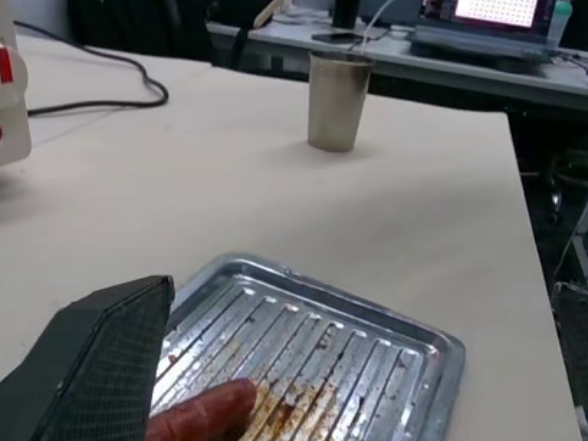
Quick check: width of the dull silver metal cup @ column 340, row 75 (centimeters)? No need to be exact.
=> 5
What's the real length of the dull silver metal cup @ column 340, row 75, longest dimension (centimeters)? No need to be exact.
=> 9
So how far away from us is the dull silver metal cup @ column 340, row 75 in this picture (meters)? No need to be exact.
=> 0.51
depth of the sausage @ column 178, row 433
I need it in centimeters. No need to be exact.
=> 20
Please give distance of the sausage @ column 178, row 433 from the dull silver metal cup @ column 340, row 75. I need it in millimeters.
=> 394
